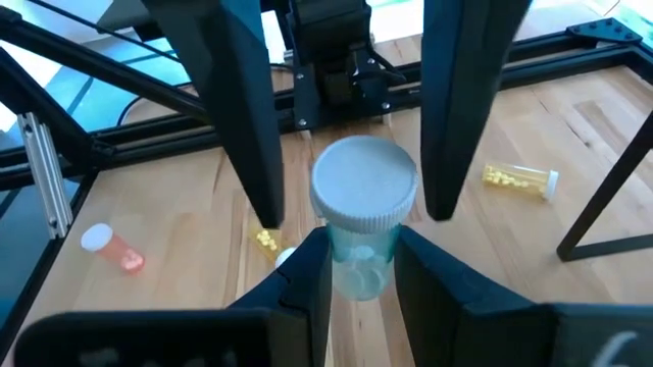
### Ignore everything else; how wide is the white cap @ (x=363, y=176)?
~2.6 cm.

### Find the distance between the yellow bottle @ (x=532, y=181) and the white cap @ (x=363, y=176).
~31.6 cm.

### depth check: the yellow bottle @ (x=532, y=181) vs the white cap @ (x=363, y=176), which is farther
The yellow bottle.

